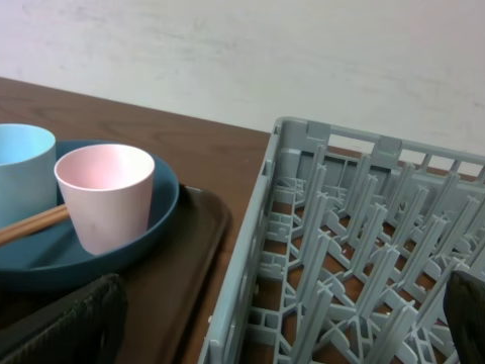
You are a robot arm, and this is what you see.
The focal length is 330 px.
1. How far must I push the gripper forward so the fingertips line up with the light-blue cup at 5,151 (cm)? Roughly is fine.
approx. 21 centimeters
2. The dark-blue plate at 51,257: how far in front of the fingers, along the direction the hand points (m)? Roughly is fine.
approx. 0.16 meters
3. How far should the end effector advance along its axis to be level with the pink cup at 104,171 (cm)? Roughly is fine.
approx. 21 centimeters
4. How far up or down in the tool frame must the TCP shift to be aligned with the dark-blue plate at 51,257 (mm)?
down by 108 millimeters
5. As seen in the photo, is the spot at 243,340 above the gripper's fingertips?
no
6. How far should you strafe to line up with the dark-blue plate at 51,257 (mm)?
left by 200 millimeters
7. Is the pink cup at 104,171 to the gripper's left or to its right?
left
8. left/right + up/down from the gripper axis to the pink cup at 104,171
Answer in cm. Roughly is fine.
left by 16 centimeters; down by 5 centimeters
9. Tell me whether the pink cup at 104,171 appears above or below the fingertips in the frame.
above
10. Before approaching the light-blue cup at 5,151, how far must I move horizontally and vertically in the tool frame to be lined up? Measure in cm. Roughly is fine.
left by 25 centimeters; down by 3 centimeters
